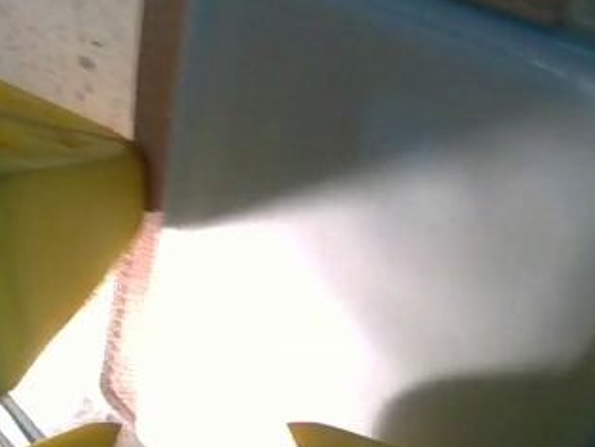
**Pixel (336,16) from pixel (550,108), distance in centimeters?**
2.5

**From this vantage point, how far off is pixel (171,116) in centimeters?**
11.6

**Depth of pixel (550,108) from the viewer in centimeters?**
6.7

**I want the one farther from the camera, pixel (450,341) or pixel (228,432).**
pixel (228,432)

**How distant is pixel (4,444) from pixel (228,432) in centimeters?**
12.7

